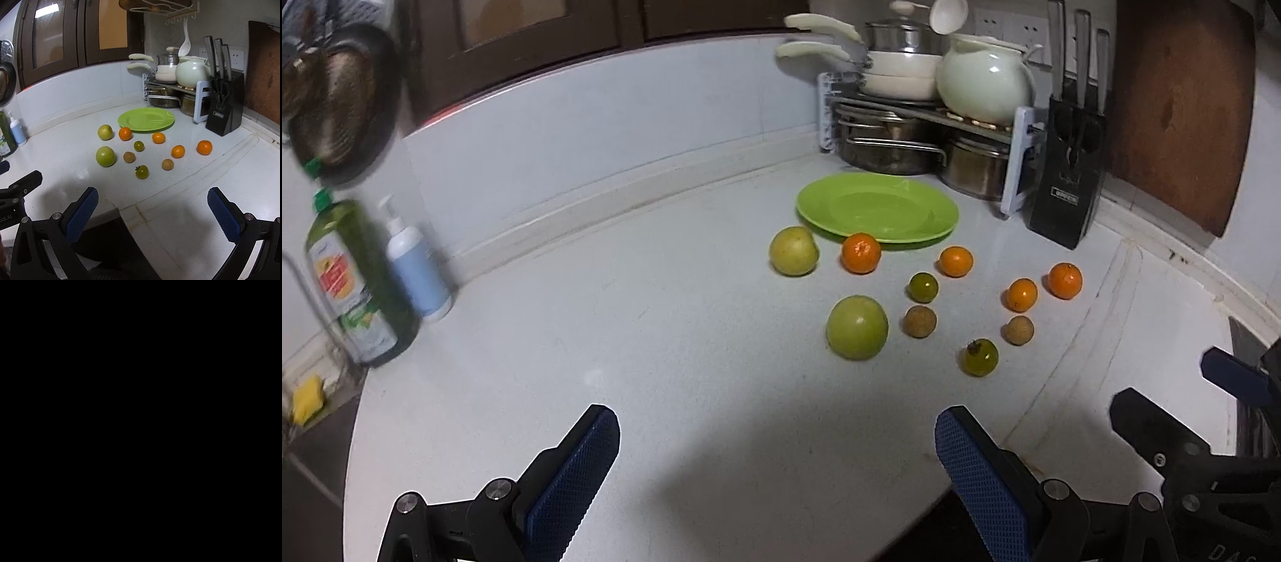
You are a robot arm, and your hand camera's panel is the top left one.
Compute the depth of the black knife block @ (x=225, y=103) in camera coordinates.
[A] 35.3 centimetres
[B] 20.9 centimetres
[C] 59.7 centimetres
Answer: [A]
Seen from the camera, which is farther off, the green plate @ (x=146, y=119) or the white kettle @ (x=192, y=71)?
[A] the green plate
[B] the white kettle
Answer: [A]
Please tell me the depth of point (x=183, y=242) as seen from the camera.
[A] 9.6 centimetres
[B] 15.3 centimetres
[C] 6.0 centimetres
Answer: [B]
